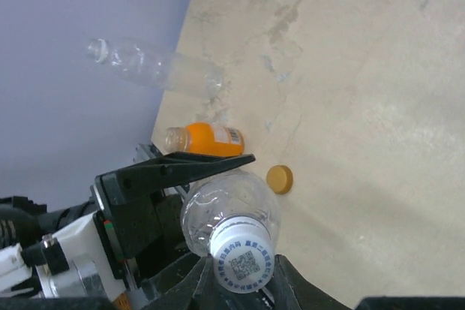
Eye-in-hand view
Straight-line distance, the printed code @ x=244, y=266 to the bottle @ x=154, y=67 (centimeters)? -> roughly 42.2 cm
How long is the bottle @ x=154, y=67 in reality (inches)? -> roughly 8.3 in
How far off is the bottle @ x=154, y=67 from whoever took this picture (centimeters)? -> roughly 48.1 cm
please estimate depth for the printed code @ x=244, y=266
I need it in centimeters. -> roughly 14.2 cm
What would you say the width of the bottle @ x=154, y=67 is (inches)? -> roughly 2.3 in
